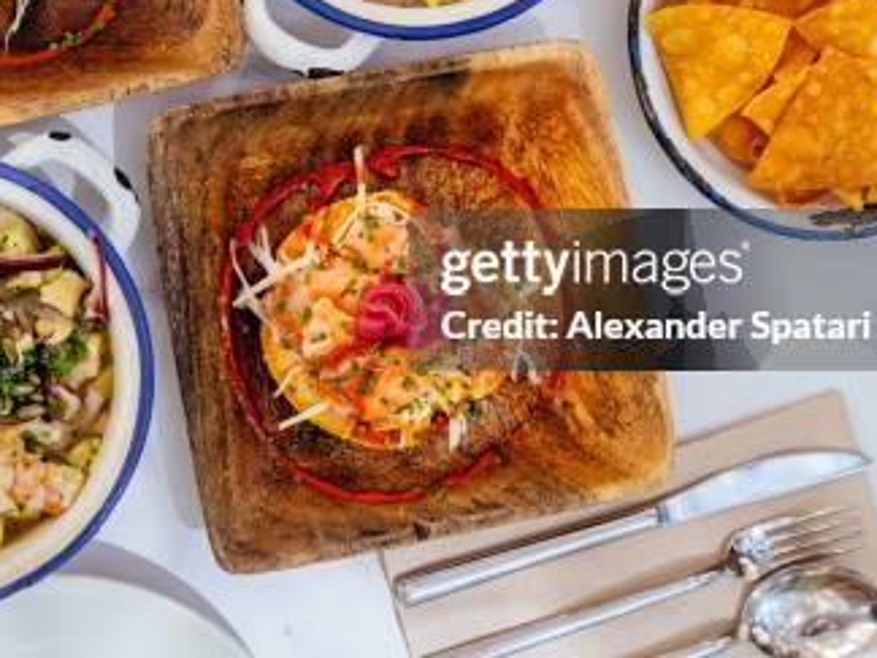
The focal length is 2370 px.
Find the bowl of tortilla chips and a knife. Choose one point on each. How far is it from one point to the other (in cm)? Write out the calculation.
Bowl of tortilla chips: at (835, 39), depth ~ 97.8 cm
Knife: at (653, 515), depth ~ 105.6 cm
Difference across the image ~ 21.9 cm
Depth difference = 105.6 - 97.8 = 7.8 cm
Distance = sqrt(difference across the image**2 + depth difference**2) = sqrt(21.9**2 + 7.8**2) = 23.2 cm
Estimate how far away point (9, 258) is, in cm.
100.1
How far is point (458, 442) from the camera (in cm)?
103.8
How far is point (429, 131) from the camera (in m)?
1.03
